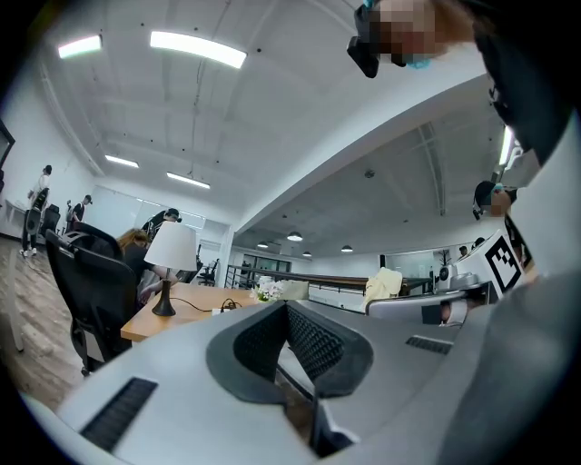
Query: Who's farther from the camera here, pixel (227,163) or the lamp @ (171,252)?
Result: pixel (227,163)
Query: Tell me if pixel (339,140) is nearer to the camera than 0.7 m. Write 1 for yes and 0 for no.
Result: 0
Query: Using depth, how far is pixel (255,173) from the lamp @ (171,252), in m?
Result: 3.8
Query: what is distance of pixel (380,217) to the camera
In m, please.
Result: 4.1
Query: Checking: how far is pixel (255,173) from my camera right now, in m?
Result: 3.7
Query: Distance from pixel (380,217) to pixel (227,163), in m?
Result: 5.1
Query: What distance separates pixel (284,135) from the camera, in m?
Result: 2.5
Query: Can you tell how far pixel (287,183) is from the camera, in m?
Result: 2.0
